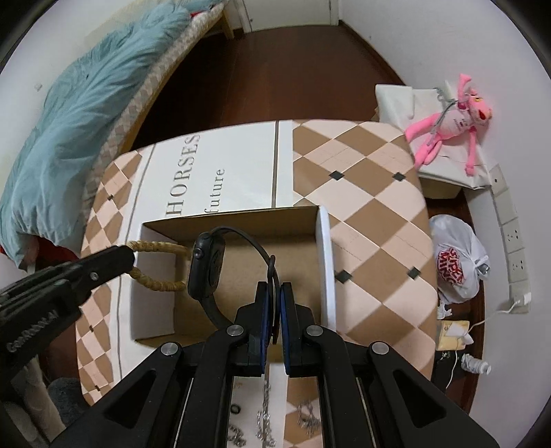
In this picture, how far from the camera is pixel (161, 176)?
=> 293 millimetres.
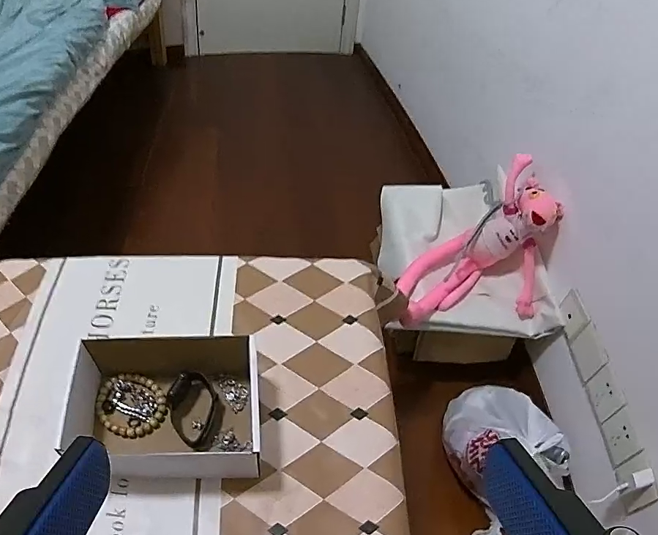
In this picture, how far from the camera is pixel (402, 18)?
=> 1642 millimetres.
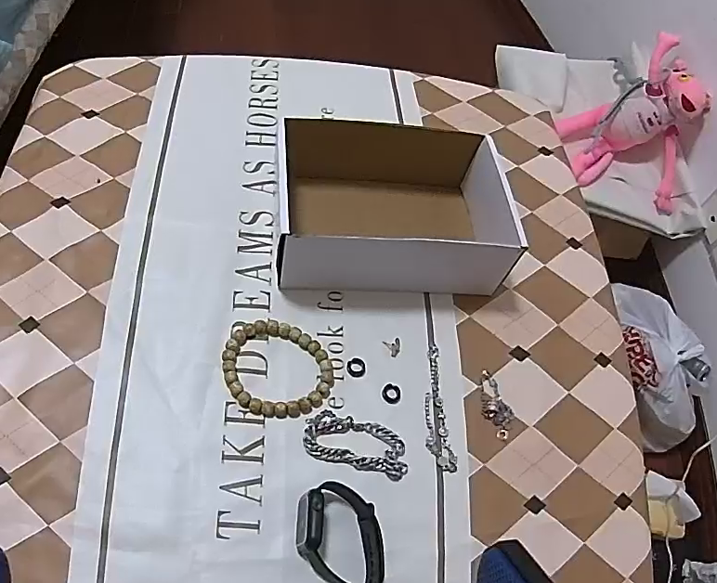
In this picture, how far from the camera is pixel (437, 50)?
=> 1435 millimetres.
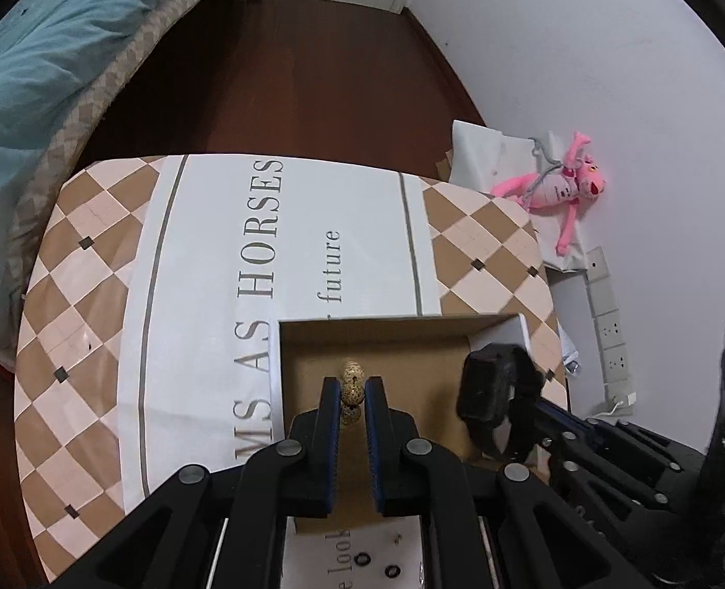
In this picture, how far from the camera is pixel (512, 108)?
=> 893 millimetres.
